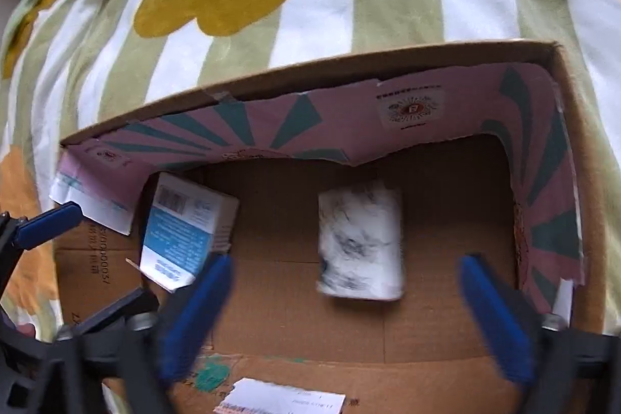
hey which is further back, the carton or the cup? The carton is deeper.
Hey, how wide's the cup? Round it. 5 cm, roughly.
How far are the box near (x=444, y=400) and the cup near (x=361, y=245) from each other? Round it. I'd say 10 cm.
